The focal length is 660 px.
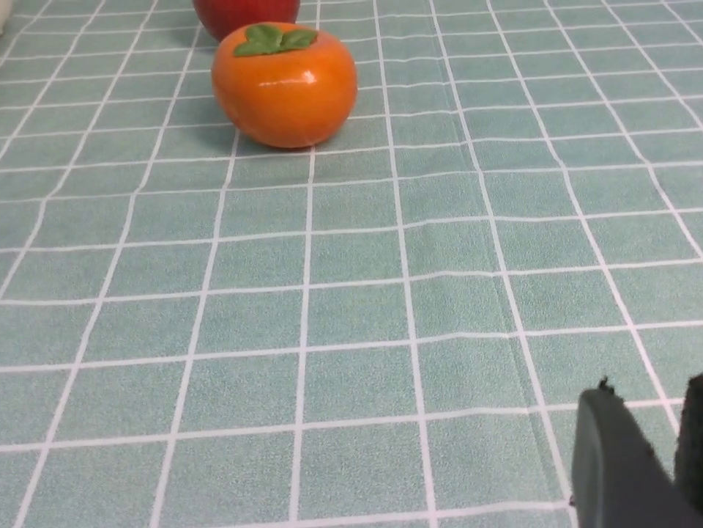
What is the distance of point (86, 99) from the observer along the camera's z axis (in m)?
0.483

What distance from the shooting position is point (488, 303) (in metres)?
0.301

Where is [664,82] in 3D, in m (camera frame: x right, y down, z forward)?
(0.212, -0.123, 0.444)

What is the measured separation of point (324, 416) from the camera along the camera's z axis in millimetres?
263

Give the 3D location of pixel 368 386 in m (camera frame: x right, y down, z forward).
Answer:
(0.007, 0.050, 0.272)

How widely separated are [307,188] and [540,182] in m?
0.132

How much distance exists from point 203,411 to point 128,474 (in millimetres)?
36

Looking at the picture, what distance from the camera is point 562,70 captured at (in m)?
0.467

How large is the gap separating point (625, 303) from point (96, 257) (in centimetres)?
26.1

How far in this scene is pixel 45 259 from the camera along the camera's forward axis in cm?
35.0

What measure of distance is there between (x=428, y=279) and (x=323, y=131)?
0.127 m

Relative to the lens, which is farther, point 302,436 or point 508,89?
point 508,89

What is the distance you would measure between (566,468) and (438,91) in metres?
0.295

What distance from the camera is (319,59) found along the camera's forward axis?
376 millimetres

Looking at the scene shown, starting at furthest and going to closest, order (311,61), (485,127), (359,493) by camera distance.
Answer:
1. (485,127)
2. (311,61)
3. (359,493)

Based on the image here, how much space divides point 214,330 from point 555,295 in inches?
6.16

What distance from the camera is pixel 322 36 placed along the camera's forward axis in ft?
1.305

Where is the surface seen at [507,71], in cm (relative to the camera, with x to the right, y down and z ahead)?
(11.2, -13.7, 47.3)

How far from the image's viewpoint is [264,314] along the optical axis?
12.13 inches

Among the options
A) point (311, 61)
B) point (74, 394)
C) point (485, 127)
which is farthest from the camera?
point (485, 127)

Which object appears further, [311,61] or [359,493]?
[311,61]

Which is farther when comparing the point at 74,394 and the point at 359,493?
the point at 74,394

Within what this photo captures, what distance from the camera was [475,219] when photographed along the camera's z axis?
0.348 meters
